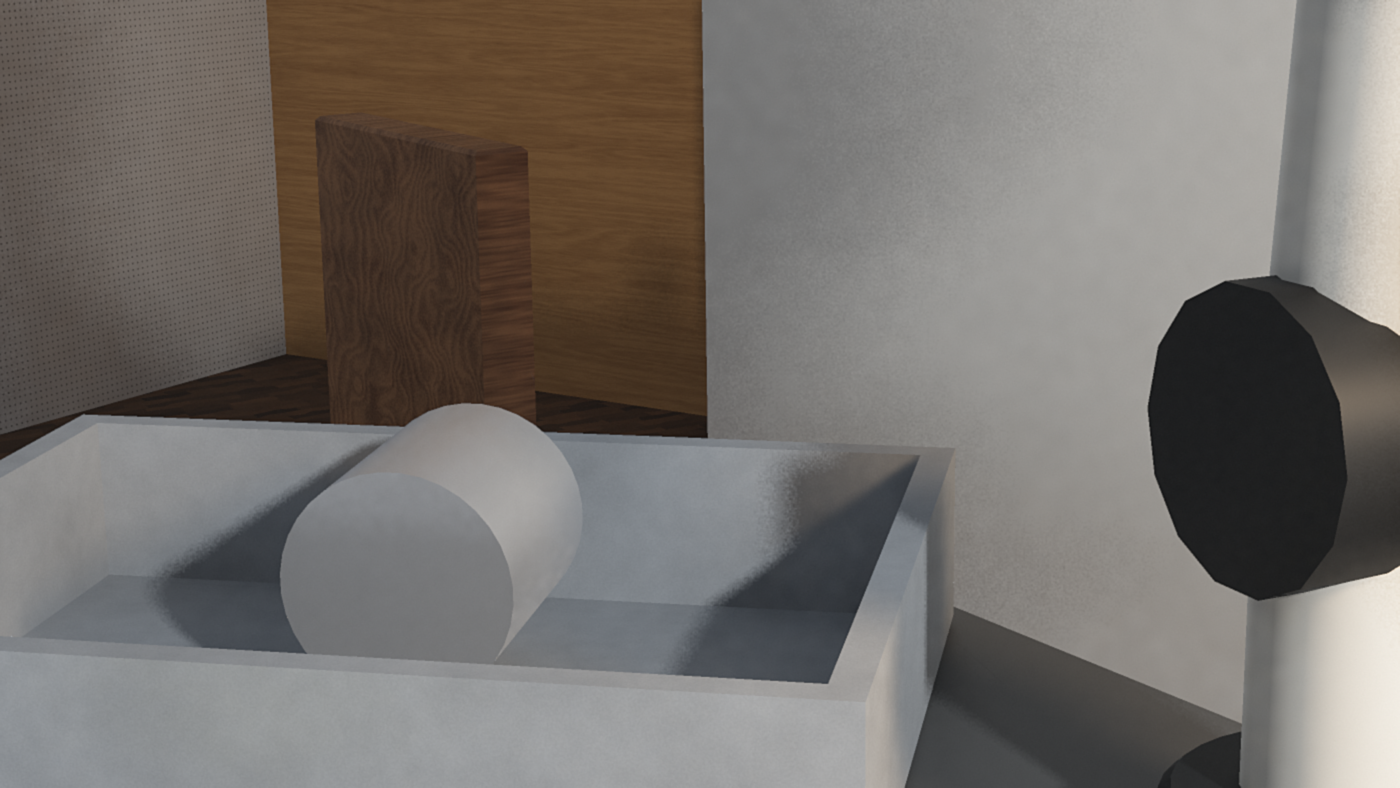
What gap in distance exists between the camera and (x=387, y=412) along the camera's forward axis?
7.122ft

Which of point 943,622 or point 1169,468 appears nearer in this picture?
point 1169,468

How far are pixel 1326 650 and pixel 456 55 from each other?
4.393m

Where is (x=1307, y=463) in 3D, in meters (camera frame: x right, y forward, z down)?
(0.174, 0.673, 0.020)

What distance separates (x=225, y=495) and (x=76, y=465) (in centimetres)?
6.6

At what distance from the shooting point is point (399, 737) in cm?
75.0

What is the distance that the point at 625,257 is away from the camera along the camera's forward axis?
15.874 ft

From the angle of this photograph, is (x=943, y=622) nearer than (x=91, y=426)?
Yes

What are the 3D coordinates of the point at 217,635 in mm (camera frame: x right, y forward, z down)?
(-205, 998, 103)

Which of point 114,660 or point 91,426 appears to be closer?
point 114,660

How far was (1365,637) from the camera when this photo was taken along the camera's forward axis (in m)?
0.701

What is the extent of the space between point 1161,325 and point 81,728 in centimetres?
50.0

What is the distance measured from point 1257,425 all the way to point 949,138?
1.505 feet

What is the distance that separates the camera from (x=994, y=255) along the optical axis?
3.655 feet

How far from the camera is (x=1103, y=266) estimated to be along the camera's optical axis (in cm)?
105.3

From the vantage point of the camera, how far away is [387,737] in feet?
2.464

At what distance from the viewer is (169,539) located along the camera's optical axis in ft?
3.511
